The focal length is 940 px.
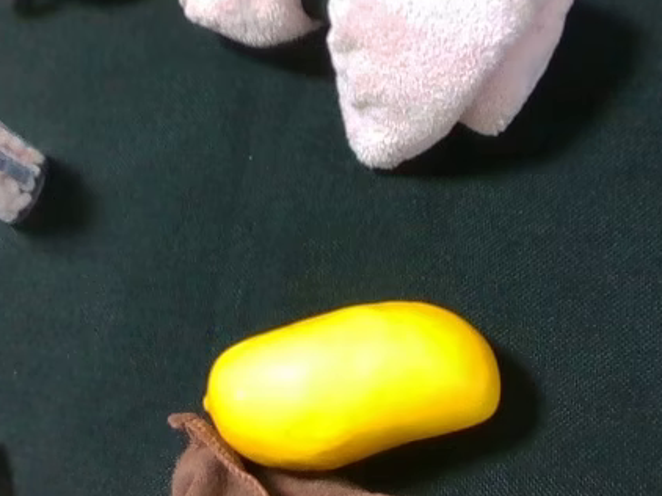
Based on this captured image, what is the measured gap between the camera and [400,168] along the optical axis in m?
0.45

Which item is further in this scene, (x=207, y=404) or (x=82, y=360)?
(x=82, y=360)

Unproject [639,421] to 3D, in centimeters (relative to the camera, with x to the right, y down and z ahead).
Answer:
(12.6, 7.1, 38.5)

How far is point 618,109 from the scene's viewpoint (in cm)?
43.3

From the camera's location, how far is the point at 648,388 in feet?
1.27

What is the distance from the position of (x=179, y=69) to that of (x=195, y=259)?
109 mm

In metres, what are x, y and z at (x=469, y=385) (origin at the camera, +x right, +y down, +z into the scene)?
(0.055, 0.054, 0.370)

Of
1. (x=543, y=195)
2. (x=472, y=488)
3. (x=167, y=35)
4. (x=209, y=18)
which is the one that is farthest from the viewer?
(x=167, y=35)

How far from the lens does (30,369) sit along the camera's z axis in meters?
0.46

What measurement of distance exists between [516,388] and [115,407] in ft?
0.61

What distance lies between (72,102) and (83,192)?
0.06m

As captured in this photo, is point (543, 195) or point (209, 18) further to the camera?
point (209, 18)

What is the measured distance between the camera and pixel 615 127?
43.0 cm

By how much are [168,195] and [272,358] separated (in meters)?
0.13

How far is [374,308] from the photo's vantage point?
15.28 inches

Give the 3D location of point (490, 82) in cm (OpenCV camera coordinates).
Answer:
(6.8, -7.0, 40.0)

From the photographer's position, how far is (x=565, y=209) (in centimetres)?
42.3

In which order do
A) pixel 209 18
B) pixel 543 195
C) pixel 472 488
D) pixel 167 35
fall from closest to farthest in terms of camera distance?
1. pixel 472 488
2. pixel 543 195
3. pixel 209 18
4. pixel 167 35

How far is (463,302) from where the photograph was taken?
16.55 inches

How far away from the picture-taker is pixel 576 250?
41.5 cm

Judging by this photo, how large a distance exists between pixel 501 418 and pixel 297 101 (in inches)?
7.42

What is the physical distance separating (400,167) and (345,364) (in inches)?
4.70
